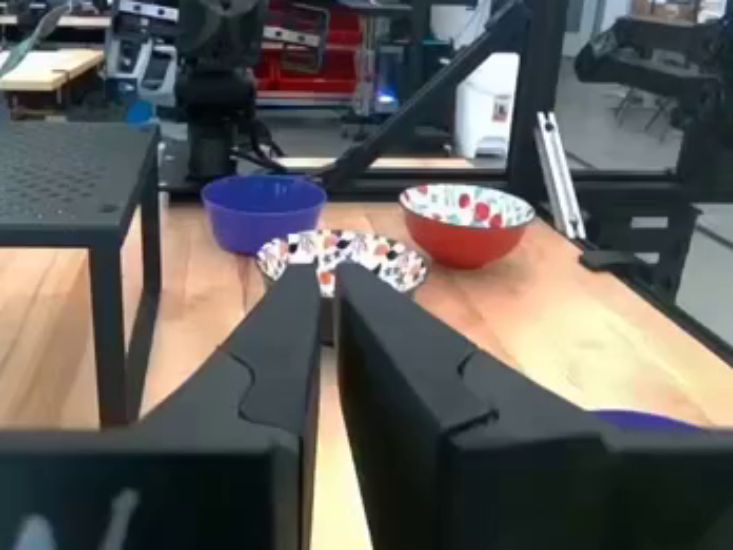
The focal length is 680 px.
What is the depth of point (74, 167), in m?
0.41
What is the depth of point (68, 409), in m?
0.41
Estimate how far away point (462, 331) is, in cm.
51.1
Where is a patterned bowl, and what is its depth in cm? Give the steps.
Position in the image: (453, 237)
Endpoints: (407, 226), (525, 226)
Span in pixels = 525 - 407 = 118 px
True span ≈ 10.0 cm
Depth = focal length × true span / span in pixels = 680 × 10.0 / 118 = 57.6 cm
